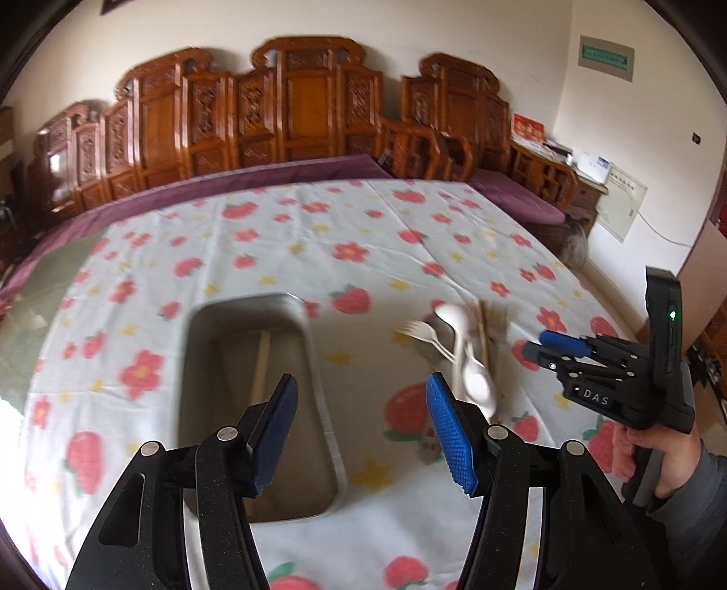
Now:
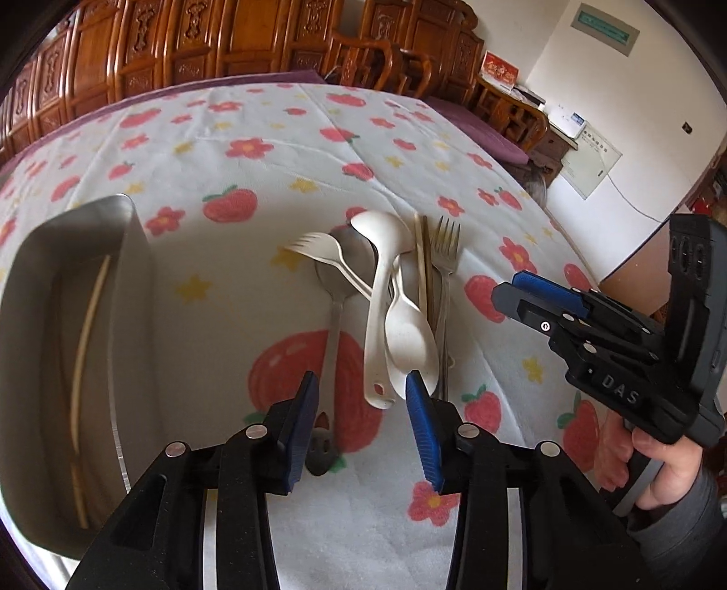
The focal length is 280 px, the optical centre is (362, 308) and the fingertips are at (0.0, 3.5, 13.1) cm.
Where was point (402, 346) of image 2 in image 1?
[474, 389]
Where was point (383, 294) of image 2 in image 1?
[461, 358]
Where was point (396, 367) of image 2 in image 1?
[472, 401]
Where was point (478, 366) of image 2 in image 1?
[522, 400]
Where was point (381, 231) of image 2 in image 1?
[456, 318]
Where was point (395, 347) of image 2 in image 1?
[470, 390]
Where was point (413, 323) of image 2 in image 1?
[480, 375]
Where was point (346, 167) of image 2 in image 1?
[424, 267]
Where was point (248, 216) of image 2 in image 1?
[367, 309]
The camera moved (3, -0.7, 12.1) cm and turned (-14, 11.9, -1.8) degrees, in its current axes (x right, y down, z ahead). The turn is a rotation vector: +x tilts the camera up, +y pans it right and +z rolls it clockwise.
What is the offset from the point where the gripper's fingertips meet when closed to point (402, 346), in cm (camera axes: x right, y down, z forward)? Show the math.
Same point in image 1: (474, 389)
Lens distortion: too large to triangulate
Depth ≈ 15.7 cm
Right of the camera = (x − centre x) × depth ÷ focal length = (402 − 362) × 15.7 ÷ 280 = 2.2 cm
Down from the camera = (y − centre y) × depth ÷ focal length = (346 − 308) × 15.7 ÷ 280 = 2.1 cm
From the fingertips = (right, down, depth) − fingertips = (2.2, 2.1, 15.7) − (0.0, 3.5, 13.1) = (2.2, -1.4, 2.6) cm
Between the fingers? no
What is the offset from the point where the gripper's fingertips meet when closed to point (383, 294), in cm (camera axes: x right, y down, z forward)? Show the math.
Same point in image 1: (461, 358)
Lens distortion: too large to triangulate
Depth ≈ 18.3 cm
Right of the camera = (x − centre x) × depth ÷ focal length = (383 − 362) × 18.3 ÷ 280 = 1.4 cm
Down from the camera = (y − centre y) × depth ÷ focal length = (294 − 308) × 18.3 ÷ 280 = -0.9 cm
From the fingertips = (right, down, depth) − fingertips = (1.4, -0.9, 18.3) − (0.0, 3.5, 13.1) = (1.4, -4.4, 5.2) cm
Between the fingers? no
